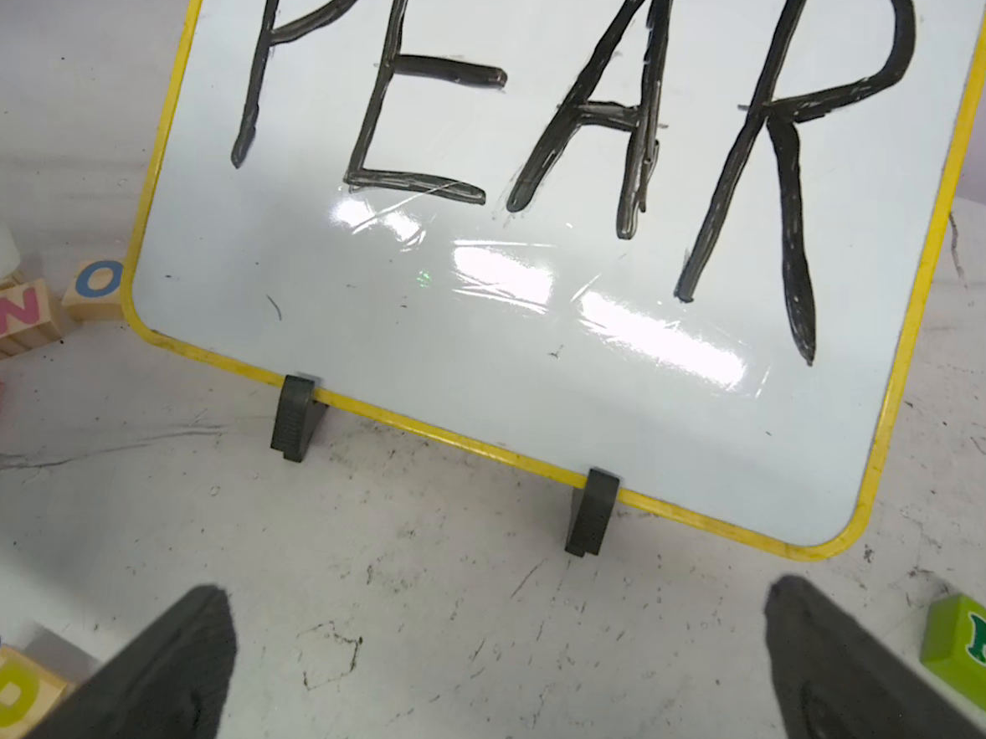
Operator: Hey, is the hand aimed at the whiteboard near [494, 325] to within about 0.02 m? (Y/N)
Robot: N
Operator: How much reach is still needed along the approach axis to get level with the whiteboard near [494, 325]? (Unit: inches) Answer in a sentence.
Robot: The fingertips would come level with the whiteboard near [494, 325] after a forward move of 6.2 in.
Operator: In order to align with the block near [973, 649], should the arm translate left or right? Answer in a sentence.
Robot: To reach the block near [973, 649], the hand has to go right.
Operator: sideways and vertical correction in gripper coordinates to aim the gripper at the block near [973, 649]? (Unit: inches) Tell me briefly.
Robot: Shift 7.7 in right and 5.4 in down.
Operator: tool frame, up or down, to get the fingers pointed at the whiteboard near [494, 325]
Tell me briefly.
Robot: Shift down.
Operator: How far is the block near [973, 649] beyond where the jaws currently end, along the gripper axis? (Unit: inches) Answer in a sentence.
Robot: Along where the gripper points, the separation between its tips and the block near [973, 649] is 3.3 in.
